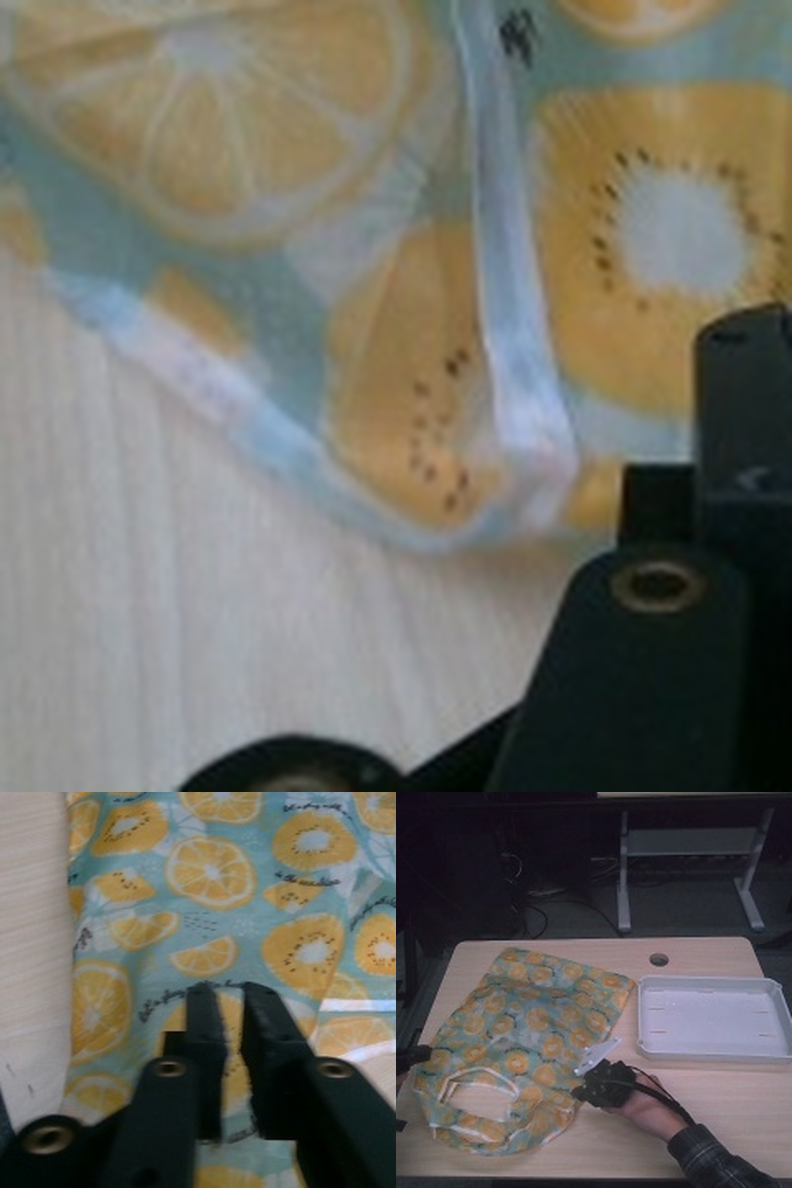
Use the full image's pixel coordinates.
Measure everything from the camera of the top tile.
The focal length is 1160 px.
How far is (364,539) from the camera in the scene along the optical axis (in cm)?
15.0

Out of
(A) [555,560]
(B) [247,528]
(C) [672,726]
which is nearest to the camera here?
(C) [672,726]

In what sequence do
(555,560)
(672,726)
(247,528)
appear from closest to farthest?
(672,726) < (555,560) < (247,528)

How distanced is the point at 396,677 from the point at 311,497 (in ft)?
0.08

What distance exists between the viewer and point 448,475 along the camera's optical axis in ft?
0.43

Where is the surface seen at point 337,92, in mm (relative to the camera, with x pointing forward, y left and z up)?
(152, 7, 39)

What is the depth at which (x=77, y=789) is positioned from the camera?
150 mm

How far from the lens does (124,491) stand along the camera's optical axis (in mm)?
162

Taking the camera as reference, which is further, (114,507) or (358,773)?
(114,507)

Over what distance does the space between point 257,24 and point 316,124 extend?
1.6 cm

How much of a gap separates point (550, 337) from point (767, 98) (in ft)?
0.14

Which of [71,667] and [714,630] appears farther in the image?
[71,667]

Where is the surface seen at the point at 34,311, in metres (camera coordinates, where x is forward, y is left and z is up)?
(0.176, 0.049, 0.012)

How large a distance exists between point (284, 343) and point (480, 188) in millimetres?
31

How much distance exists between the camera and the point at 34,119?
16.6cm

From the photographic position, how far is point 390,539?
0.481ft

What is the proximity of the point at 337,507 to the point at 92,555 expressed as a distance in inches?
1.27

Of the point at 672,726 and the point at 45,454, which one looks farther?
the point at 45,454

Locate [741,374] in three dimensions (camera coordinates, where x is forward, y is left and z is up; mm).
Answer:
(90, -28, 2)

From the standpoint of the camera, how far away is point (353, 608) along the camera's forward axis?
14.7 cm

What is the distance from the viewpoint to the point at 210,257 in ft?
0.52

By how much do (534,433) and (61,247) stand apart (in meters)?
0.08

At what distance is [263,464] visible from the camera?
0.15 m
